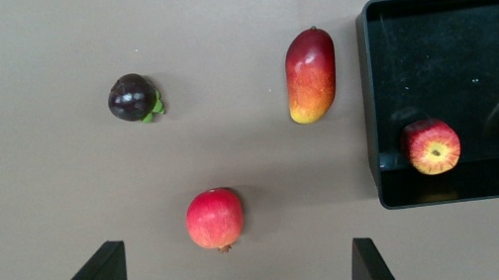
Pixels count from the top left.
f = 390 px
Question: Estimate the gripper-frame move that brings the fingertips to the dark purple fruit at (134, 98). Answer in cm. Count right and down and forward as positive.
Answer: -15.7, -4.0, 32.6

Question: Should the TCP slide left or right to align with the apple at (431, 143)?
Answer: right

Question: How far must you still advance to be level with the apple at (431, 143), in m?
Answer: 0.301

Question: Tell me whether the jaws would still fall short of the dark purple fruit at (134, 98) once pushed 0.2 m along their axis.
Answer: yes

